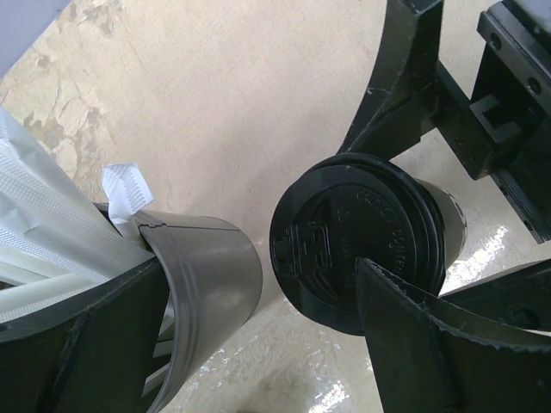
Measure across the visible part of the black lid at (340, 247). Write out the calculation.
Actual size ≈ 8.6 cm
Edge pixels: (278, 281), (432, 199)
Size in the image = √((432 − 278)² + (281 − 199)²) = 174 px
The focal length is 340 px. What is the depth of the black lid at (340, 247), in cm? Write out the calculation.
Depth = focal length × actual size / size in the image = 340 × 8.6 / 174 = 16.8 cm
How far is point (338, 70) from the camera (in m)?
0.285
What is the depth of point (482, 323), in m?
0.077
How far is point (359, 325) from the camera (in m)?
0.154
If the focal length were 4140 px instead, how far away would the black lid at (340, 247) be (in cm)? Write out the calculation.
Depth = focal length × actual size / size in the image = 4140 × 8.6 / 174 = 204.6 cm
